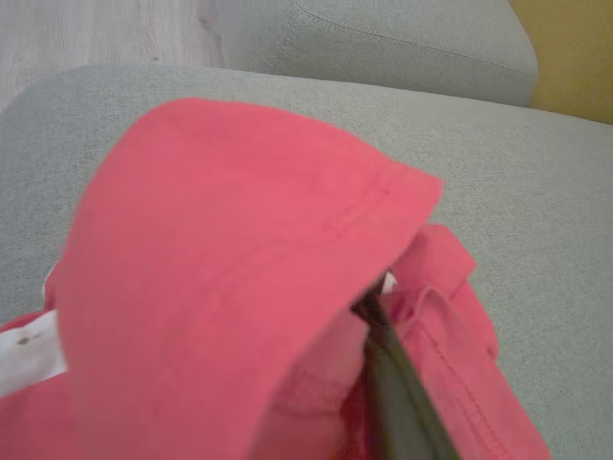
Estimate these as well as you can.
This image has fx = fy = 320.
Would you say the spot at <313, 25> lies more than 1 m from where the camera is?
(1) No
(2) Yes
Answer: 1
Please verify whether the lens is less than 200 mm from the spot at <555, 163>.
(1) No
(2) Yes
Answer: 1
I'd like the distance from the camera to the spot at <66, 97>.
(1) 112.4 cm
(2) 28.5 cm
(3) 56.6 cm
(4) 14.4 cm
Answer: 2
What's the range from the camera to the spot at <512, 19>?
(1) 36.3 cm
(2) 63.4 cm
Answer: 2
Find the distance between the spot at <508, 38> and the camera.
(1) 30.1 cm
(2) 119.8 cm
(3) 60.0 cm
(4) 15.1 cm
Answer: 3
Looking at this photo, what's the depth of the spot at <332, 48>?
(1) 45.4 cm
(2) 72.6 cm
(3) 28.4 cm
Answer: 1
